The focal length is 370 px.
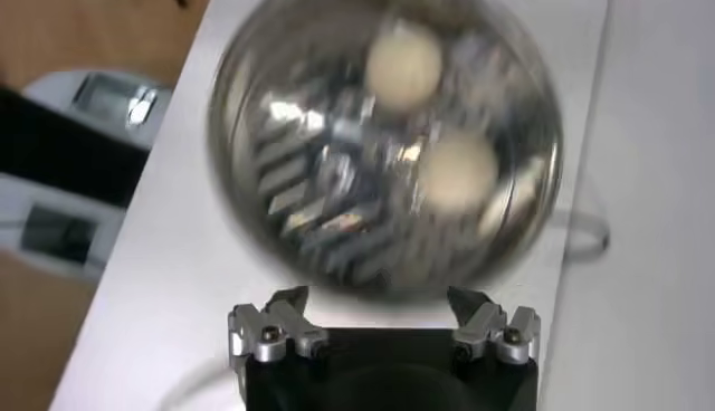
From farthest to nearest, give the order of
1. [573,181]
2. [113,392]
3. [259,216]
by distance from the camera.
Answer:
[573,181], [113,392], [259,216]

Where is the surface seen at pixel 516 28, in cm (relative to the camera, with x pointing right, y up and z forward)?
(24.3, 27.9, 56.8)

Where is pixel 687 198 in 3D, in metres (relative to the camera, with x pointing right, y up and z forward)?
(0.495, 0.013, 0.550)

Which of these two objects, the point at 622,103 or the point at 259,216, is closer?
the point at 259,216

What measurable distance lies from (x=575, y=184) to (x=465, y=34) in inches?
12.44

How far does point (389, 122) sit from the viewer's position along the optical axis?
36.9cm

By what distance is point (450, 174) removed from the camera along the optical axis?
0.332 metres

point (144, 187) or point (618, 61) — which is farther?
point (618, 61)

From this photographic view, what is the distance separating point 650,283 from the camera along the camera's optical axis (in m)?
0.526

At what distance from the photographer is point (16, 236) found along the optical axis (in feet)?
2.951

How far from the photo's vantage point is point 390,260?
34.4cm

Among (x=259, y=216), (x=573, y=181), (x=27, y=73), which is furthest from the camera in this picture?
(x=27, y=73)

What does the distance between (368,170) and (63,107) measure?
3.430 feet

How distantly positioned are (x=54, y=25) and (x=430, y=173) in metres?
1.554

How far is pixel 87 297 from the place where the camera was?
3.567 ft

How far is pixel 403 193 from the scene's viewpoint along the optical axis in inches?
14.15

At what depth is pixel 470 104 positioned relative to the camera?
379 mm

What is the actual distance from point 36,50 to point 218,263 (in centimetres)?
132.2

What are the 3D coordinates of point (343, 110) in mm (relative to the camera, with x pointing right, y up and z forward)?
(-18, 98, 368)

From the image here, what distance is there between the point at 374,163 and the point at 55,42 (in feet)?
4.801

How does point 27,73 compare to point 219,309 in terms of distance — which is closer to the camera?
point 219,309

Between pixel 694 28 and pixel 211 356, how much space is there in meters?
0.880

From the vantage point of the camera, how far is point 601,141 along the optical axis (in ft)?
1.802
